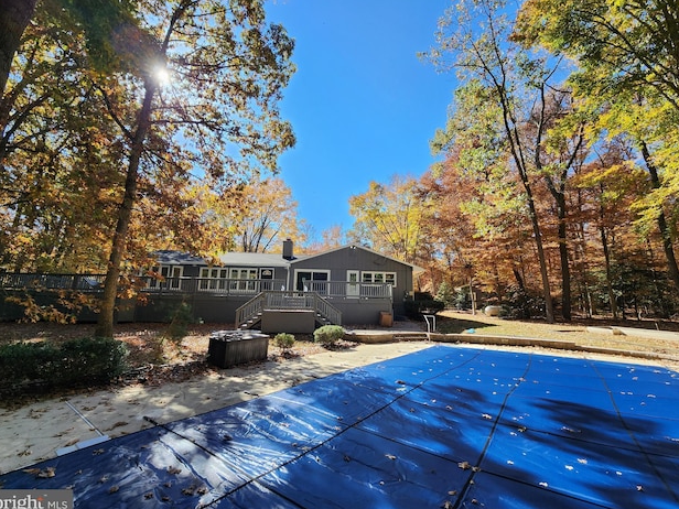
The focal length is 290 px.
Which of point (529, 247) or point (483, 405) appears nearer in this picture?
point (483, 405)

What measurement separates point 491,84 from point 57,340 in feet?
76.5

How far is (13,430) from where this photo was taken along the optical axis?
11.9 ft

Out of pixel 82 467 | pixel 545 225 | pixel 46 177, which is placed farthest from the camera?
pixel 545 225

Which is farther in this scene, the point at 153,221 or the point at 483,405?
the point at 153,221

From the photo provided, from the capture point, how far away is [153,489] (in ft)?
8.33

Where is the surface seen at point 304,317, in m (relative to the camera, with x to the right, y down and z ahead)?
(-1.48, 2.71, 12.23)

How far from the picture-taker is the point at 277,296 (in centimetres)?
1263

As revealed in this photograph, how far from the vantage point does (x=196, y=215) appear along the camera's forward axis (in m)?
10.0

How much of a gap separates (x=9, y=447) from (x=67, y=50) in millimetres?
8036

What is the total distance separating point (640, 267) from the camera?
58.2 feet

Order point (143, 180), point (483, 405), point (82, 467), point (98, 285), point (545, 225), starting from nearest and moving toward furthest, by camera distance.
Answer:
point (82, 467), point (483, 405), point (143, 180), point (98, 285), point (545, 225)

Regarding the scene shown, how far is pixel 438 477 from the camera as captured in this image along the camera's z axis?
279 cm

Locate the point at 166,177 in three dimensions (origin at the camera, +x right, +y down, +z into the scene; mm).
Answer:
(-5941, -2641, 9819)

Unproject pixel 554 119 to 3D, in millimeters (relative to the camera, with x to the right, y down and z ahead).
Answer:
(12624, -7909, 16668)

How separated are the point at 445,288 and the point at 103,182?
2466 cm

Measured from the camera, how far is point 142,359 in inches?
310

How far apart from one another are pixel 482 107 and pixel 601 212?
9.72 m

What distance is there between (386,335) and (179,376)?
766 centimetres

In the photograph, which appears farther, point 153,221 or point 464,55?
point 464,55

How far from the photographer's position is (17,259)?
27.3 ft

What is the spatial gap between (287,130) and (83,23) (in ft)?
21.4

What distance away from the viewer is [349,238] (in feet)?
113
